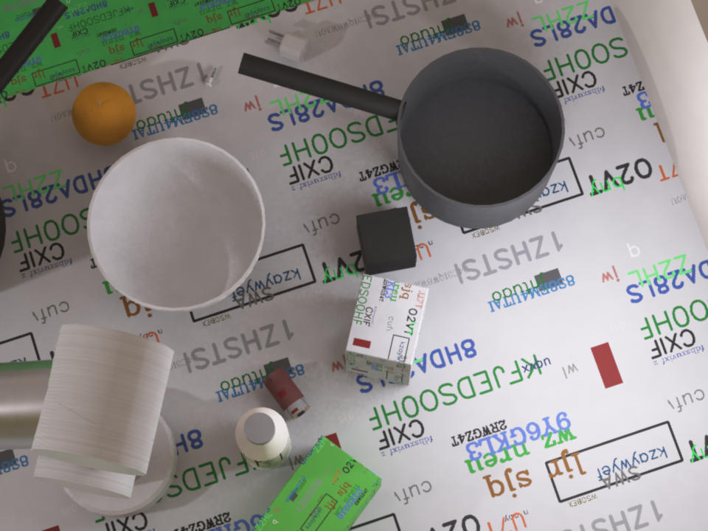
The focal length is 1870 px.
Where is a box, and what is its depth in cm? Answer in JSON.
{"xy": [386, 329], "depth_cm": 181.8}
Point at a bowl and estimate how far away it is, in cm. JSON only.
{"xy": [176, 225], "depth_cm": 196.6}
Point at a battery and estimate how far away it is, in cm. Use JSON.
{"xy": [286, 394], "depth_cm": 190.3}
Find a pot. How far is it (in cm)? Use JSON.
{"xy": [458, 130], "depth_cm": 198.8}
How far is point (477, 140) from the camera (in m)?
1.985
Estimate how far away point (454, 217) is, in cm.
193.2
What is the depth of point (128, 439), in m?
1.440
